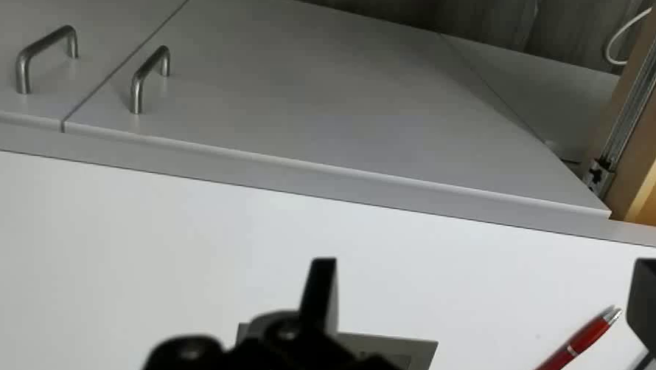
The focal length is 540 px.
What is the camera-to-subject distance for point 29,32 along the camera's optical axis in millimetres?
568

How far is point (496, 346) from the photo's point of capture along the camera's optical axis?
456mm

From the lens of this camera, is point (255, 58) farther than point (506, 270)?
Yes

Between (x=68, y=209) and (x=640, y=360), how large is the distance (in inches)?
19.47

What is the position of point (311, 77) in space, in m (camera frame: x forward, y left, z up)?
(0.630, 0.018, 0.121)

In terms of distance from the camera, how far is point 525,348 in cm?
45.9

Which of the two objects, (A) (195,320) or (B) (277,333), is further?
(A) (195,320)

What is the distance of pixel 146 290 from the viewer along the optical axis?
1.364 ft

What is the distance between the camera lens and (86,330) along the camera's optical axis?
1.412 feet

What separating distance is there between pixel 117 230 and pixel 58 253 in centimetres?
4.6

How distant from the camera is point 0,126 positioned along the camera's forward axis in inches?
15.37

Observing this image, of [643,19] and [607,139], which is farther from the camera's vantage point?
[643,19]

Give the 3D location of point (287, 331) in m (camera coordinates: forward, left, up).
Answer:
(0.114, 0.009, -0.031)

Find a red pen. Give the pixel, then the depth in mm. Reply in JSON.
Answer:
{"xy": [567, 351], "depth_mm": 457}

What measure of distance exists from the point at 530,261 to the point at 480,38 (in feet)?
2.802

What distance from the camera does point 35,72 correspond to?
474 millimetres

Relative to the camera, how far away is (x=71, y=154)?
377 mm

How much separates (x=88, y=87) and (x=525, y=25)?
965 mm
